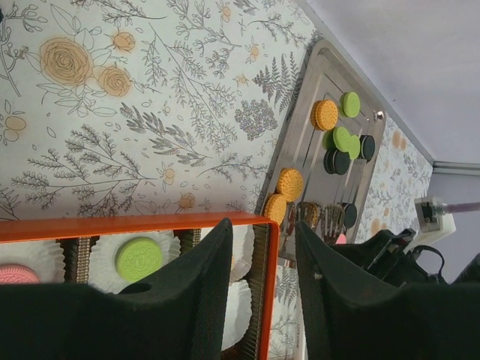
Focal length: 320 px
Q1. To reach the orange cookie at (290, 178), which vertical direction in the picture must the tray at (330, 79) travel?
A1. Down.

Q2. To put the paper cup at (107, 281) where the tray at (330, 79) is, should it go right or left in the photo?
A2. Right.

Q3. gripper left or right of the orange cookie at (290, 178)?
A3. Left.

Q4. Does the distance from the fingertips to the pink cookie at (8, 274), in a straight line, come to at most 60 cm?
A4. Yes.

